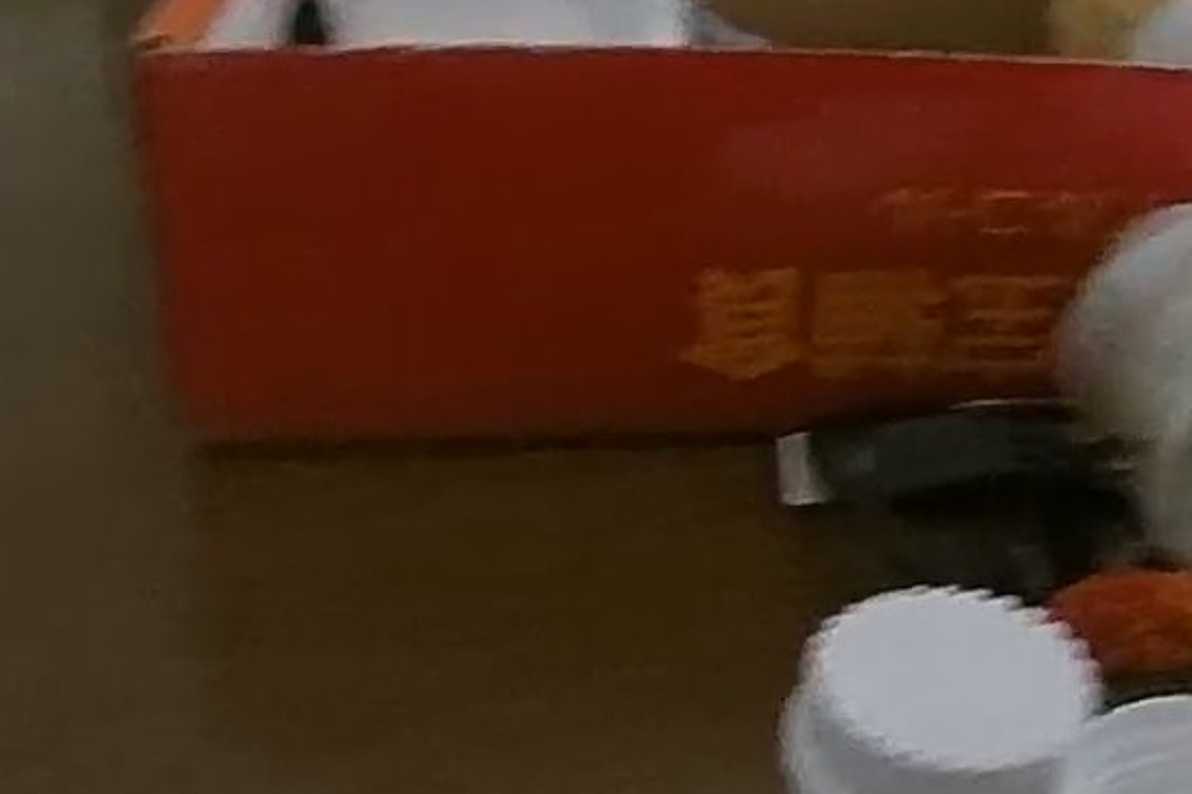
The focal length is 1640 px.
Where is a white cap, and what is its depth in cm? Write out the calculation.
Position in the image: (928, 733)
Endpoints: (801, 673), (1052, 776)
Span in pixels = sqrt((1052 - 801)^2 + (776 - 673)^2) = 271 px
Real span ≈ 3.4 cm
Depth = focal length * real span / span in pixels = 1640 * 3.4 / 271 = 20.6 cm
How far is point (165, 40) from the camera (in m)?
0.235
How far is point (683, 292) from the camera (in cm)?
26.2
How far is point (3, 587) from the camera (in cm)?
23.4
